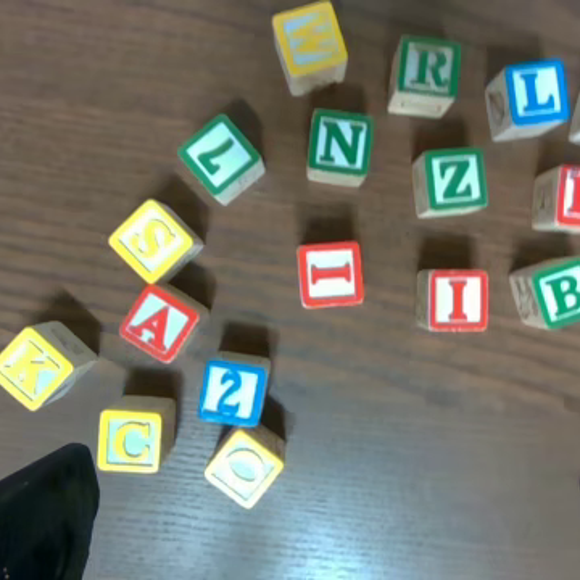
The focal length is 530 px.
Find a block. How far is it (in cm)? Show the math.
Location: (44, 361)
Edges: (15, 339), (68, 389)
Size in pixels = √((68 − 15)² + (389 − 339)²) = 73 px
Actual size ≈ 3.4 cm
Depth = focal length × actual size ÷ size in pixels = 530 × 3.4 ÷ 73 = 24.7 cm
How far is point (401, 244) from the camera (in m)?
0.289
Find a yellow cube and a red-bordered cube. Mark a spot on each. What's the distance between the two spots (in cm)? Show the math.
Yellow cube: at (155, 242), depth ≈ 25.1 cm
Red-bordered cube: at (326, 260), depth ≈ 25.7 cm
Offset in the image plane ≈ 8.2 cm
Depth offset = 25.7 − 25.1 = 0.6 cm
Total distance = √(offset in the image plane² + depth offset²) = √(8.2² + 0.6²) = 8.2 cm
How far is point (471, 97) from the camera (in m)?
0.289
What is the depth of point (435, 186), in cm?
25.9
